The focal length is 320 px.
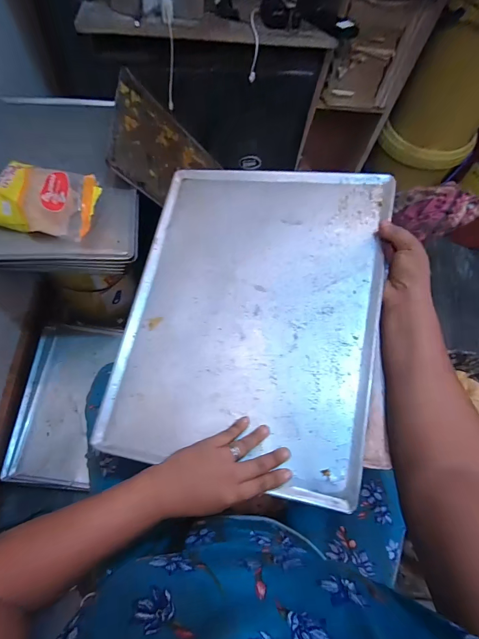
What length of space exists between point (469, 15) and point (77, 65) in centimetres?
96.5

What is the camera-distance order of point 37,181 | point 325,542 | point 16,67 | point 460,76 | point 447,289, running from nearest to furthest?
point 325,542 → point 37,181 → point 16,67 → point 460,76 → point 447,289

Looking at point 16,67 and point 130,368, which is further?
point 16,67

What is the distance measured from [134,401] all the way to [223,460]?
155mm

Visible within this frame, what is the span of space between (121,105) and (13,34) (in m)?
0.392

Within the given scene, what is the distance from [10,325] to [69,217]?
375 mm

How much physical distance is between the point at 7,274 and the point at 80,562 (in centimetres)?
75.1

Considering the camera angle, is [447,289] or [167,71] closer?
[167,71]

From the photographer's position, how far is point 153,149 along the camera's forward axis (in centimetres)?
84.0

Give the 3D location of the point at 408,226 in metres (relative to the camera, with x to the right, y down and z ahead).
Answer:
(0.212, -0.108, 0.461)

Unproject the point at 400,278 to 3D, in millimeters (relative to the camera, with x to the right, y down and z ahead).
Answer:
(198, -42, 438)

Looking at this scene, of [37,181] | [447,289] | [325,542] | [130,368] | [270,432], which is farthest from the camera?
[447,289]

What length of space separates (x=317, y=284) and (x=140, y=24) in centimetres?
78.3

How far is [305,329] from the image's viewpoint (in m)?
0.432

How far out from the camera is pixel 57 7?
86.5 centimetres

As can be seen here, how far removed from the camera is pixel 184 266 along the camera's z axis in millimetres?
480

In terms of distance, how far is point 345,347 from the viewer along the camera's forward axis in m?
0.417

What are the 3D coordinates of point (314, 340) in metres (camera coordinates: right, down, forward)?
(0.094, 0.036, 0.425)

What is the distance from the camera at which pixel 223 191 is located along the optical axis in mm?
531

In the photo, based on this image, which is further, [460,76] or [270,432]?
[460,76]

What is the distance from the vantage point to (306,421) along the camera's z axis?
378 mm

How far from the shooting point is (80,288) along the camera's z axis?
0.896 m

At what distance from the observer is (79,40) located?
90.7 centimetres
